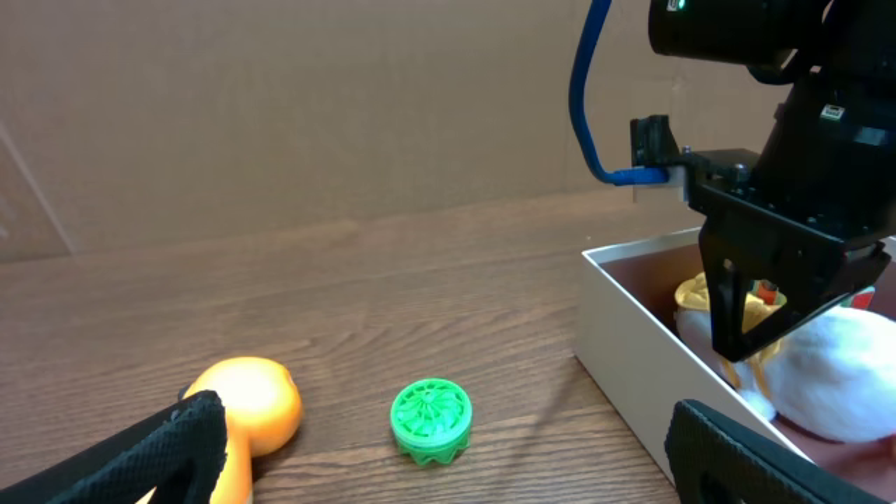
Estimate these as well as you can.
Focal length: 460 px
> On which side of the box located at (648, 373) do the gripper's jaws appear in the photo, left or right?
left
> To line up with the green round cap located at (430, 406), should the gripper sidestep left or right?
left
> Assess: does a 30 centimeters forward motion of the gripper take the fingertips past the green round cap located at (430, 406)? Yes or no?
yes
